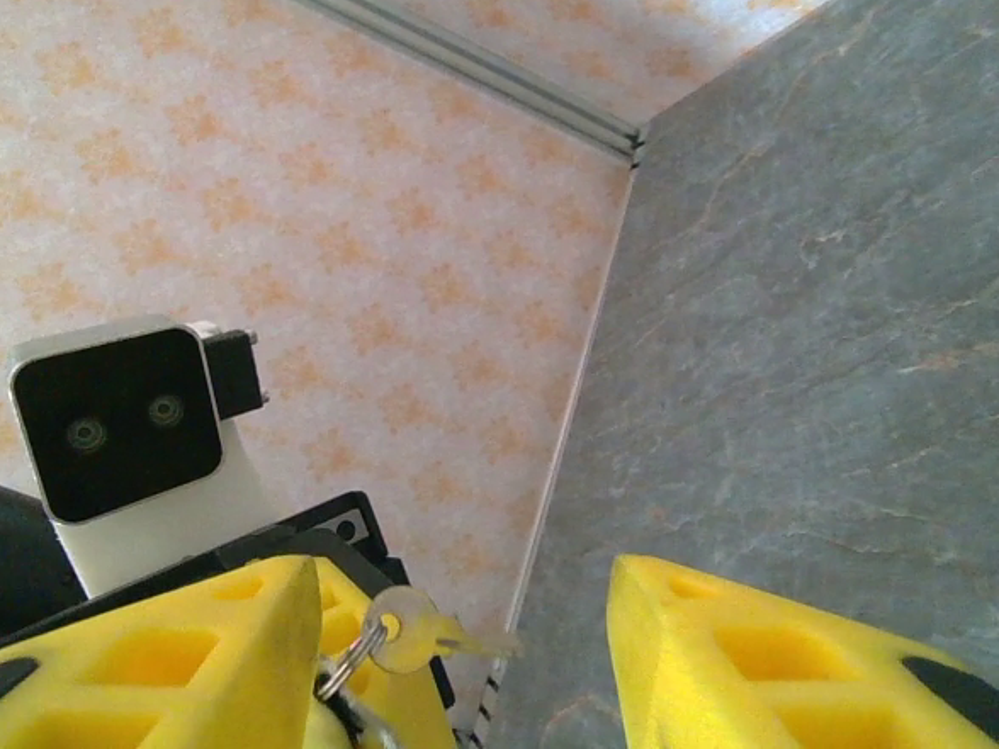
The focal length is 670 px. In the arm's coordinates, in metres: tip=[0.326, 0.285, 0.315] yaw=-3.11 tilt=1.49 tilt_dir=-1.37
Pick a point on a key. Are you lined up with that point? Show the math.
Key: pixel (418, 634)
Spot straight below the gripper: right of the picture
Gap right in the picture ≈ -0.039 m
Gap up in the picture ≈ 0.014 m
Picture right, in the arm's axes = (cos(yaw), sin(yaw)) = (cos(-3.11), sin(-3.11)) = (-1.000, -0.032)
Picture up, in the arm's axes = (-sin(yaw), cos(yaw)) = (0.032, -1.000)
Move = gap right × picture right + gap up × picture up = -0.039 × (-1.000, -0.032) + 0.014 × (0.032, -1.000) = (0.039, -0.013) m
New position = tip + move = (0.326, 0.285) + (0.039, -0.013) = (0.365, 0.272) m
Length of the move = √(0.039² + (-0.013)²) = 0.041 m
Lined up (within 0.02 m)? 0.041 ≥ 0.02, so no
